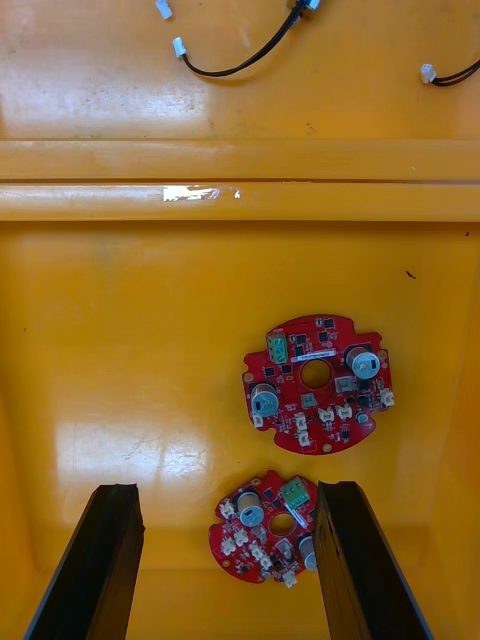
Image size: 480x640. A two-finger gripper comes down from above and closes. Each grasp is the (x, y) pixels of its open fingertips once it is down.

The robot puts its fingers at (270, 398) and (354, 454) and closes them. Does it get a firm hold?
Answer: No

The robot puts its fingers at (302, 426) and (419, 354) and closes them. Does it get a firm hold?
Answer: No

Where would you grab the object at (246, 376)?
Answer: [[357, 448], [362, 328]]

